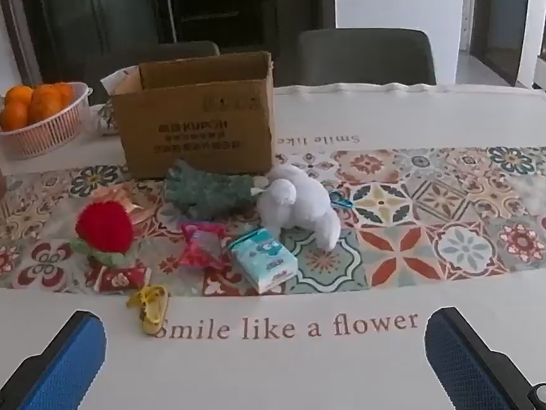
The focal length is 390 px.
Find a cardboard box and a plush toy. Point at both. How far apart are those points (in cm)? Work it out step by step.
Cardboard box: pixel (200, 111), depth ~ 52.7 cm
Plush toy: pixel (295, 199), depth ~ 45.9 cm
Gap across the image ~ 17.5 cm
Depth gap = 52.7 - 45.9 = 6.8 cm
Straight-line distance = sqrt(gap across the image**2 + depth gap**2) = sqrt(17.5**2 + 6.8**2) = 18.8 cm
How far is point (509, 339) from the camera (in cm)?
33.0
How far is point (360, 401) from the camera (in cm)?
30.7
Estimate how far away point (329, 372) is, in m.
0.334
